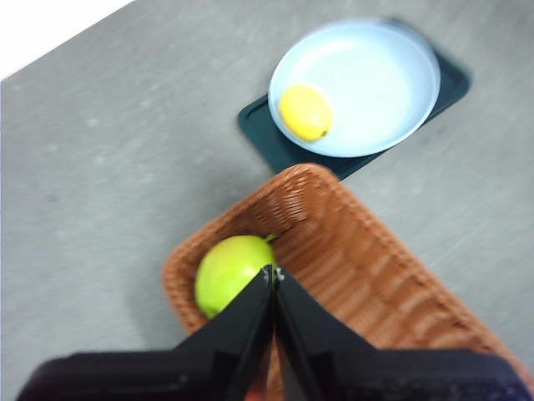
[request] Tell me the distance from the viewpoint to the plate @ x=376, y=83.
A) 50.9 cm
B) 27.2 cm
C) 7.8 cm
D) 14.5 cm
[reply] A) 50.9 cm
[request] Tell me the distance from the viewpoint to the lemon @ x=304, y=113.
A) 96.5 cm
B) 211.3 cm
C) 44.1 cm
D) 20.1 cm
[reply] C) 44.1 cm
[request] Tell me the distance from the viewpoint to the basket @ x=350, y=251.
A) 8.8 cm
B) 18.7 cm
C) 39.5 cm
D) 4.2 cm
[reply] C) 39.5 cm
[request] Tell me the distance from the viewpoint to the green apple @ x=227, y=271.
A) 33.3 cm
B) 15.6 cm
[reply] A) 33.3 cm
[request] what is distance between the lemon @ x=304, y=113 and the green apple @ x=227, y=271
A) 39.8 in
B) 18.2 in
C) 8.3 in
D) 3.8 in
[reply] C) 8.3 in
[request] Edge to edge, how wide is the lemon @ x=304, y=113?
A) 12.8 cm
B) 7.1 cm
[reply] B) 7.1 cm
